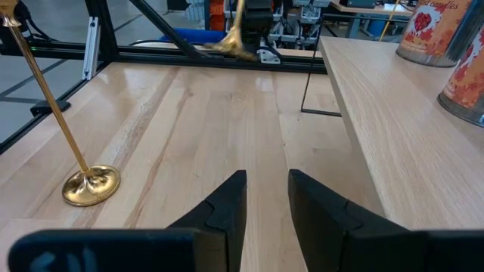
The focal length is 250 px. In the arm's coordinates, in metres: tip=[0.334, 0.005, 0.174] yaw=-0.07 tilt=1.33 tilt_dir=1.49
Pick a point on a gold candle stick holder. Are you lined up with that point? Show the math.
Gold candle stick holder: pixel (91, 185)
Spot straight below the gripper: below the picture
Gap right in the picture ≈ -0.194 m
Gap up in the picture ≈ 0.139 m
Picture right, in the arm's axes = (cos(yaw), sin(yaw)) = (cos(-0.07), sin(-0.07)) = (0.998, -0.070)
Picture up, in the arm's axes = (-sin(yaw), cos(yaw)) = (0.070, 0.998)
Move = gap right * picture right + gap up * picture up = -0.194 * (0.998, -0.070) + 0.139 * (0.070, 0.998) = (-0.184, 0.152) m
Goal = tip + move = (0.334, 0.005) + (-0.184, 0.152) = (0.150, 0.157) m
Length of the move = sqrt((-0.184)^2 + 0.152^2) = 0.239 m
Lined up (within 0.02 m)? 0.239 >= 0.02, so no
